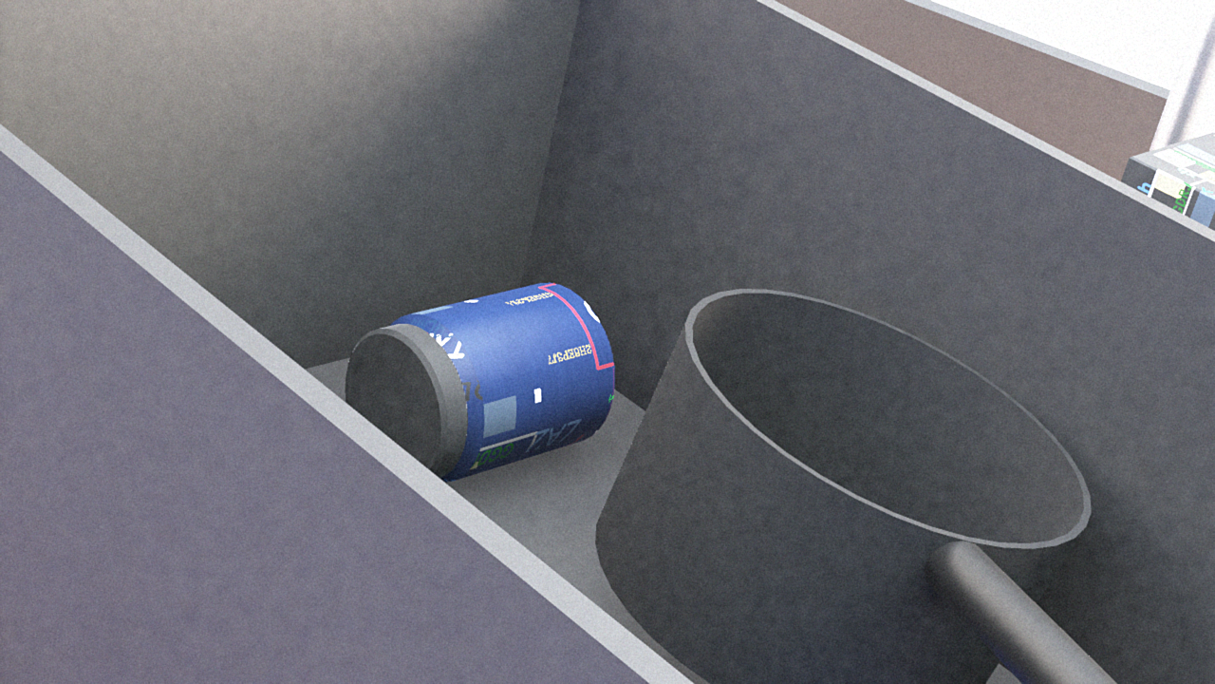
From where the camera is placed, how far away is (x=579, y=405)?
0.948 meters

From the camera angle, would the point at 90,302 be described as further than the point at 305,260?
No

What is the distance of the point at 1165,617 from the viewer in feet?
2.781

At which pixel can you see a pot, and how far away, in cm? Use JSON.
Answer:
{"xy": [817, 551], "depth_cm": 74.3}

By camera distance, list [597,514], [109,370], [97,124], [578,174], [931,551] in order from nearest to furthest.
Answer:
[109,370] → [931,551] → [97,124] → [597,514] → [578,174]

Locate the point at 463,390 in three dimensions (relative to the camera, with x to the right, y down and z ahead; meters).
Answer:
(-0.061, 0.021, 0.903)

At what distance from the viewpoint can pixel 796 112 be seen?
934mm

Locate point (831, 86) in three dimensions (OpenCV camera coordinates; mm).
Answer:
(97, -110, 918)

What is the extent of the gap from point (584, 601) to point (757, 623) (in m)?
0.262

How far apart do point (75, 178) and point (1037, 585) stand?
413 millimetres

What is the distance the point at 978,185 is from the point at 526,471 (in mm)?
246

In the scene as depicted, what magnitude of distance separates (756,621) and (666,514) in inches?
2.05

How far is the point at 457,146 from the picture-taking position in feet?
3.305

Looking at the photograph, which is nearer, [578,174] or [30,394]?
[30,394]

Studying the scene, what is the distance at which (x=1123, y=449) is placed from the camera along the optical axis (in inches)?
33.32

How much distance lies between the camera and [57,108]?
32.98 inches

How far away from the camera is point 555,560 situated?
0.912m

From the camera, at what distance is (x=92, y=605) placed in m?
0.668
